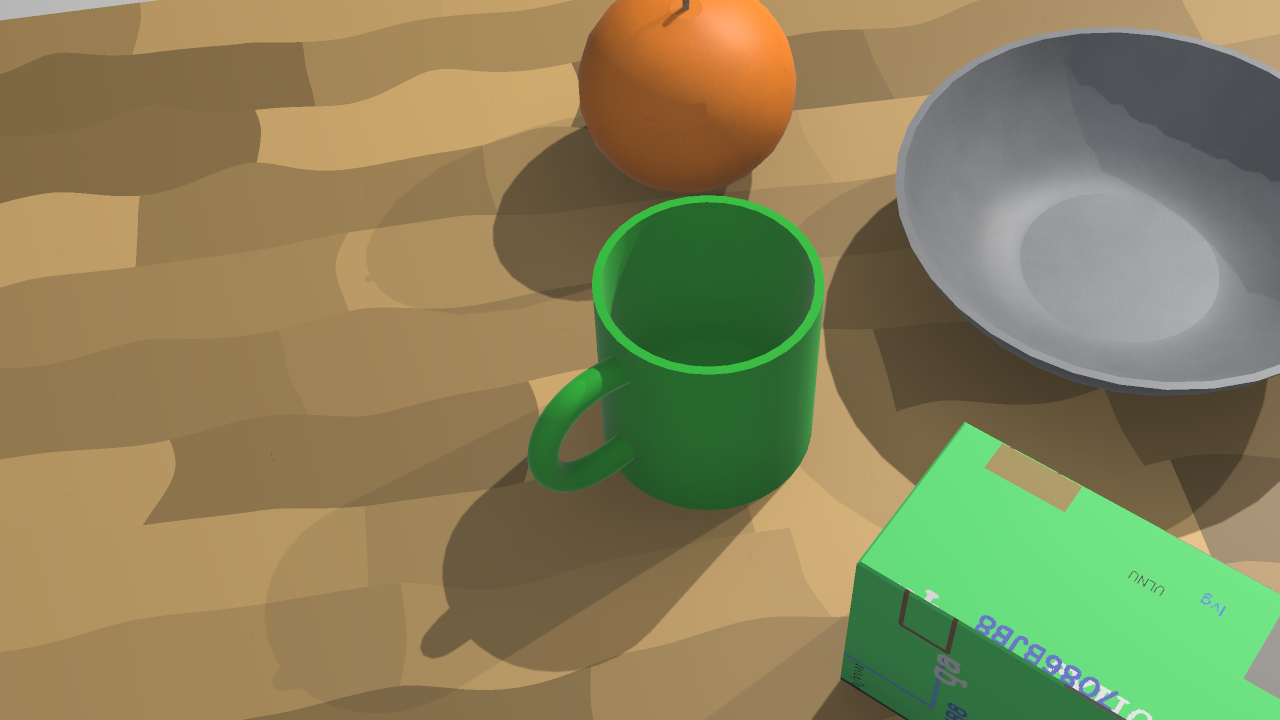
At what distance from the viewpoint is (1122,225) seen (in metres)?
0.644

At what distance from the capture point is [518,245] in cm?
65.2

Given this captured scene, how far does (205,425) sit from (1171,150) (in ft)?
1.221

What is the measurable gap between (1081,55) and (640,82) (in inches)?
6.83

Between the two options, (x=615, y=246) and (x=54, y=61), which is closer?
(x=615, y=246)

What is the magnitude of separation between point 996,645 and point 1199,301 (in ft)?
0.695

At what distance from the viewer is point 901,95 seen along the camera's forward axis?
0.694 meters

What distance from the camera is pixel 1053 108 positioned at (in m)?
0.659

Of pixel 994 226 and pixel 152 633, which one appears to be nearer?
pixel 152 633

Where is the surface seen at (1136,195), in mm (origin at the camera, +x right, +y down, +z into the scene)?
(188, -62, 653)

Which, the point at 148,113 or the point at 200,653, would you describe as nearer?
the point at 200,653

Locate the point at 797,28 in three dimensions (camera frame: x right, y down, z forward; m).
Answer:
(0.066, -0.138, 0.720)

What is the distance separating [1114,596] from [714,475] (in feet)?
0.462

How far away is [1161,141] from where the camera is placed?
657mm

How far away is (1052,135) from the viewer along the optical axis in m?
0.659

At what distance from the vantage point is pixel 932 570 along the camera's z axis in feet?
1.574

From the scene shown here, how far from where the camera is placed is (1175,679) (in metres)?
0.458
